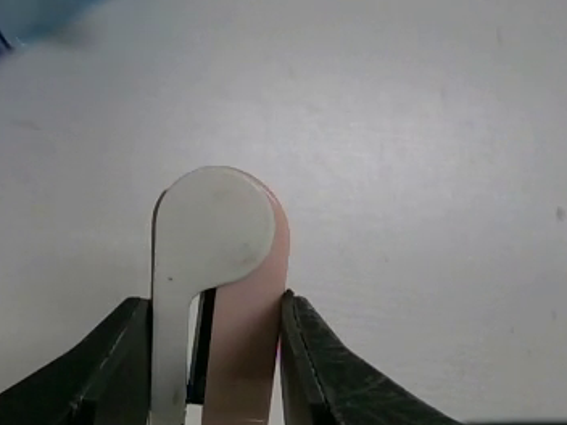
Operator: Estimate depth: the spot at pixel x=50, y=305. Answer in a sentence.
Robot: The depth of the spot at pixel x=50, y=305 is 23.6 centimeters.
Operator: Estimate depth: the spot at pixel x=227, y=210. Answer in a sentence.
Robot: The depth of the spot at pixel x=227, y=210 is 14.1 centimeters.
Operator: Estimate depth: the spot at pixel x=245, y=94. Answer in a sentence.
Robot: The depth of the spot at pixel x=245, y=94 is 25.7 centimeters.
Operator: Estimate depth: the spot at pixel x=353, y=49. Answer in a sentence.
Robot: The depth of the spot at pixel x=353, y=49 is 26.7 centimeters.
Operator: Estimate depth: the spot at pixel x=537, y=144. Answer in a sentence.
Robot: The depth of the spot at pixel x=537, y=144 is 28.1 centimeters.
